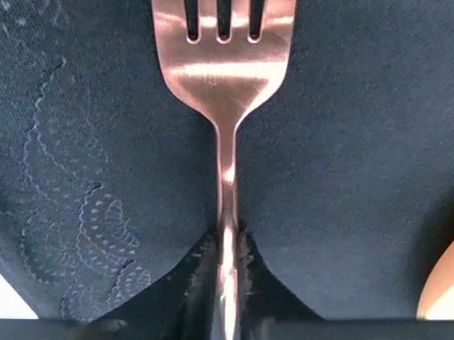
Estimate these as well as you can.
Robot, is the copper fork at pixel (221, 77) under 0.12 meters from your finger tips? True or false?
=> true
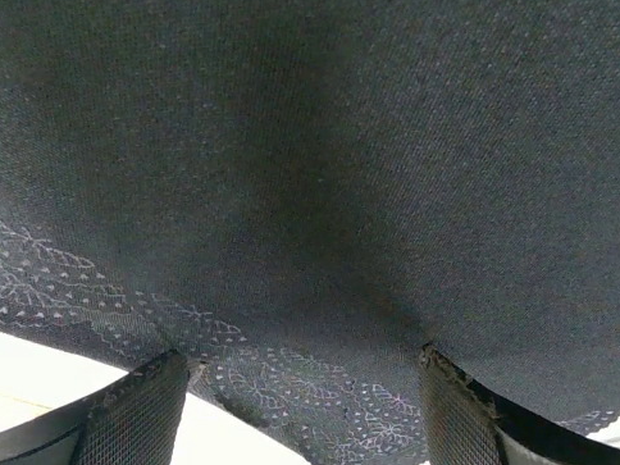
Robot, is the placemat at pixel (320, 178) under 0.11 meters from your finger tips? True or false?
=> true
